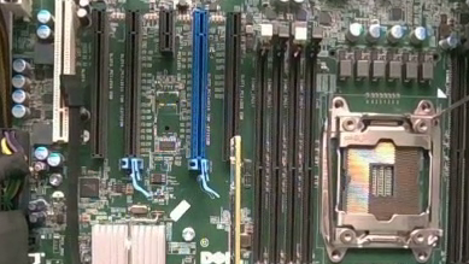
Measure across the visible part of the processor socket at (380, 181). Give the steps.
Physical span ≈ 8.4 cm
Edges: (380, 113), (380, 247)
Span in pixels = 247 − 113 = 134 px
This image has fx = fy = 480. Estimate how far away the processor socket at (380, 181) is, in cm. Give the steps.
Depth = focal length × physical span / span in pixels = 480 × 8.4 / 134 = 30.1 cm
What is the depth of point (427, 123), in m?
0.296
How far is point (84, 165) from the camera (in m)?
0.294
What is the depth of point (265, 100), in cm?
29.5
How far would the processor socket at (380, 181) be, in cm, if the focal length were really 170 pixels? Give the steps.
Depth = focal length × physical span / span in pixels = 170 × 8.4 / 134 = 10.7 cm
